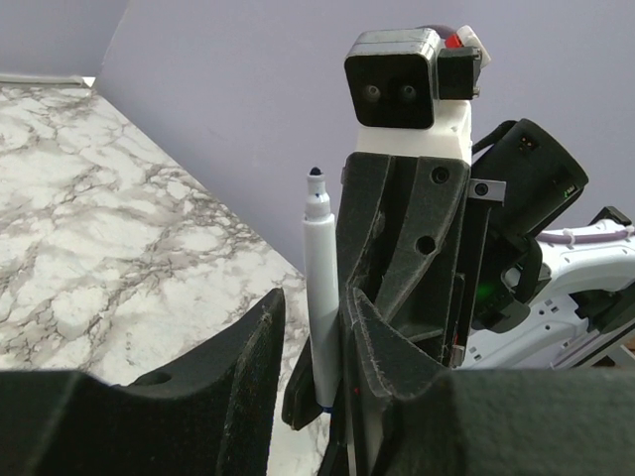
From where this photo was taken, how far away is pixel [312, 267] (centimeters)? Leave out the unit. 11.9
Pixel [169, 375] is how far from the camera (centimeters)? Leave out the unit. 7.5
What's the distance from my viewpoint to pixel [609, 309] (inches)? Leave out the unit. 17.6
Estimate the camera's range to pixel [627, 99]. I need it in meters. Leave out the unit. 0.626
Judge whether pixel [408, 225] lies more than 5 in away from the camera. Yep
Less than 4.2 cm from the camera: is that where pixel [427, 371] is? Nope
